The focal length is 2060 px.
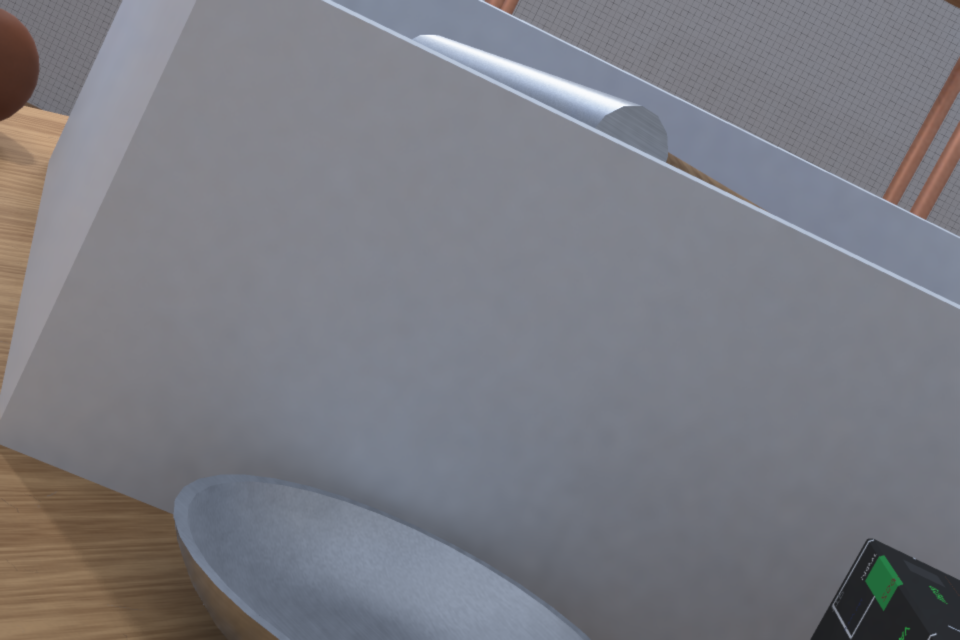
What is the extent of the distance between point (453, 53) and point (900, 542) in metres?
0.201

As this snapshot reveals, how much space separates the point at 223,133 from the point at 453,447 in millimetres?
90

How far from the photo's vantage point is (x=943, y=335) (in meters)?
0.487

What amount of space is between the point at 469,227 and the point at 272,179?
45 millimetres

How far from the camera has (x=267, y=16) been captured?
441mm

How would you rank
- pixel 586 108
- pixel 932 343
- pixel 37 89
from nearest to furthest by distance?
pixel 932 343, pixel 586 108, pixel 37 89

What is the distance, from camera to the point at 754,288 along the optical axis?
18.74 inches

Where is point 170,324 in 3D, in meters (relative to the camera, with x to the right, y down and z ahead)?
(-0.069, 0.001, 0.457)

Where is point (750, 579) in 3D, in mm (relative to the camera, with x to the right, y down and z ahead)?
(65, 63, 497)

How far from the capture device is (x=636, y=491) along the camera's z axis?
48.6cm

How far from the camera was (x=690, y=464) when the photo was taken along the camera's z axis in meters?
0.486

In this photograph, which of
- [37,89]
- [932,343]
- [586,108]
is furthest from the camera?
[37,89]

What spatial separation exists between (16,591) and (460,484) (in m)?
0.121

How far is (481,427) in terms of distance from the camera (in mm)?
475

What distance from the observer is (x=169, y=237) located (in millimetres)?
451

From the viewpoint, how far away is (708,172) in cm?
77.2

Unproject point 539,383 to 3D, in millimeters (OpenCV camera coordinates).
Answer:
(14, 15, 474)

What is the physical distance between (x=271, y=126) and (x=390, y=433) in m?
0.076

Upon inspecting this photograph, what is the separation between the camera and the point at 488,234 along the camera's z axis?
0.462 m

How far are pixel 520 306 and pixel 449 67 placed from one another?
0.057 m

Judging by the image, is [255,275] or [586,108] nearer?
[255,275]

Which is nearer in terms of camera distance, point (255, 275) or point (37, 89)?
point (255, 275)
